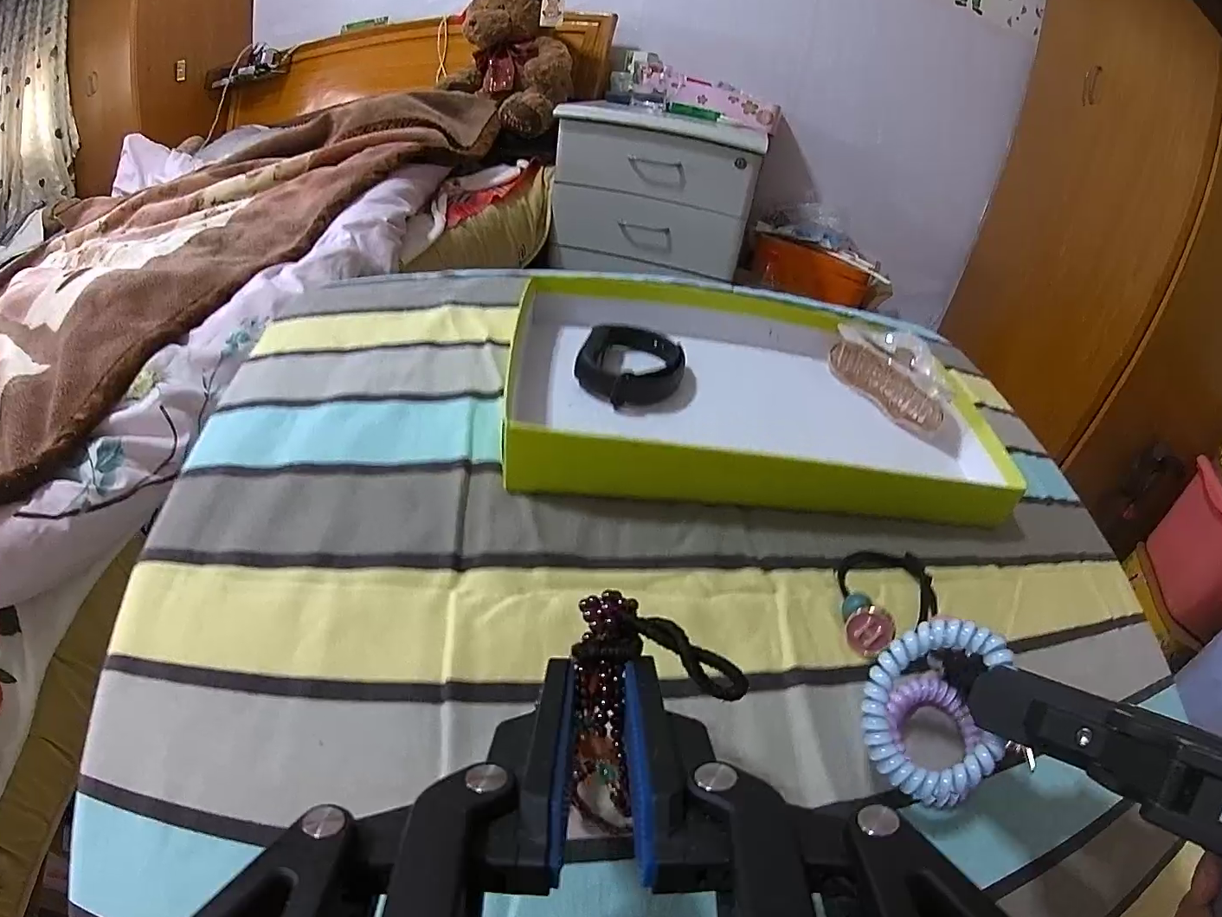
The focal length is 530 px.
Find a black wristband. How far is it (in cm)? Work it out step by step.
Position in the image: (621, 387)
Endpoints: (578, 353), (679, 382)
Size in the image = √((679 - 578)² + (382 - 353)²) = 105 px
True size ≈ 5.3 cm
Distance = focal length × true size / size in the image = 530 × 5.3 / 105 = 26.8 cm
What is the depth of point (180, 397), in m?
0.345
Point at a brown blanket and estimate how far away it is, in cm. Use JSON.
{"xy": [237, 208], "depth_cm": 65.9}
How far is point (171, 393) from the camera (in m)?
0.338
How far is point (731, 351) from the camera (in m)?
0.313
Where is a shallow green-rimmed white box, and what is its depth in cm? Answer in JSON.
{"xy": [761, 426], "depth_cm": 26.4}
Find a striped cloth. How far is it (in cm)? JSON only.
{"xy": [343, 603], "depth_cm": 17.5}
